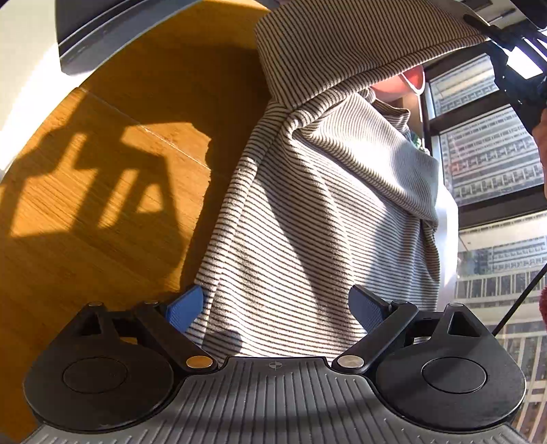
How much more remote from the camera is the spot at pixel column 399, row 197 than the spot at pixel column 64, row 194? I need it in centimetres. Roughly is fine. Just the number.
Answer: 13
How much more remote from the camera is the spot at pixel column 472, row 204 than the spot at pixel column 152, row 296? I need it in centimetres. Roughly is fine. Just the number.
Answer: 70
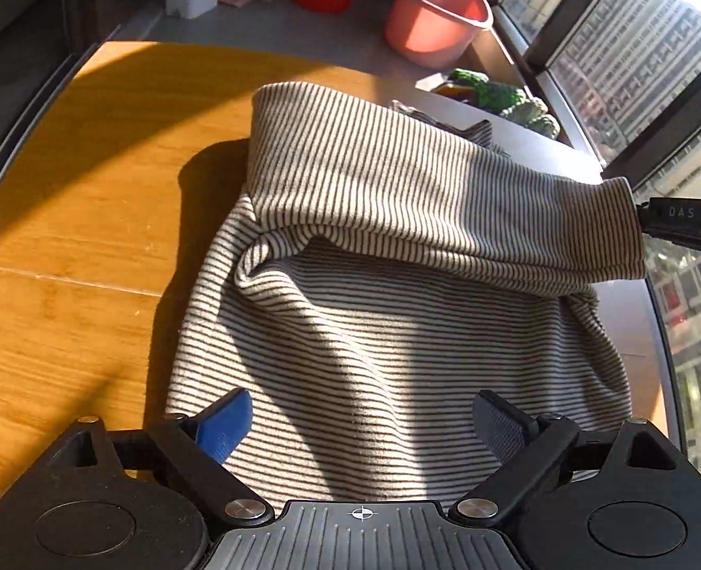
How much more remote from the camera is the spot at pixel column 612, row 88 than the spot at pixel column 471, row 239? I need it in centimetres. Roughly is fine. Just the number.
Answer: 68
How much more remote from the camera is the spot at pixel column 538, row 2 than the spot at pixel column 460, row 455? I need it in centimetres. Roughly is fine. Just the number.
Answer: 105
